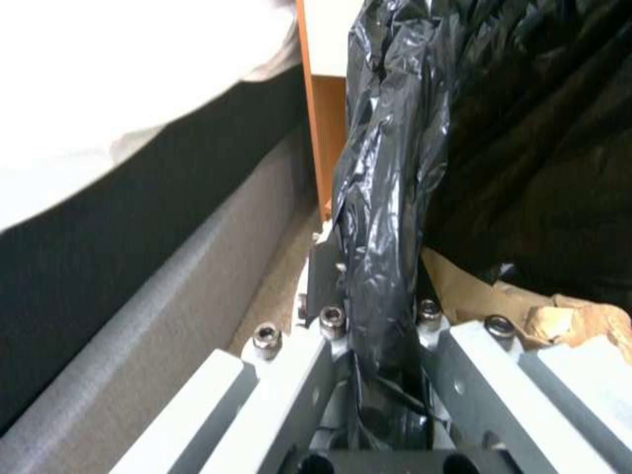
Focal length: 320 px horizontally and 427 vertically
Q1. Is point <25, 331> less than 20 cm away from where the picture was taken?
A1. No

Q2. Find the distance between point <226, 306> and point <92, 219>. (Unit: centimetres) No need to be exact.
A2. My estimate is 25 cm.

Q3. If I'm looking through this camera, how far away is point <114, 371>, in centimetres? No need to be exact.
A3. About 35 cm.

